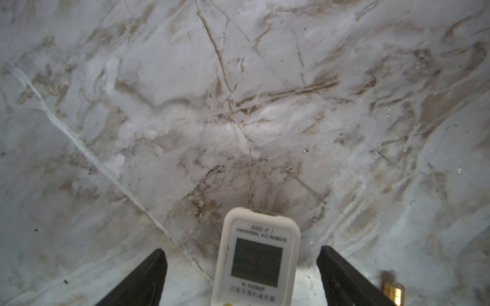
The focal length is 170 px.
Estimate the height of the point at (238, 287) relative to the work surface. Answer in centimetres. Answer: approximately 1.9 centimeters
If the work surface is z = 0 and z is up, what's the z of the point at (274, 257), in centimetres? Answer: approximately 1.9 centimeters
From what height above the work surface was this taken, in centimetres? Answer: approximately 13.3 centimeters
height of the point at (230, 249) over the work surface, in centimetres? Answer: approximately 1.9 centimeters
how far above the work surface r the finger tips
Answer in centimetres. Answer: approximately 3.7 centimeters
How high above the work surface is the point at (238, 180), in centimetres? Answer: approximately 0.0 centimeters
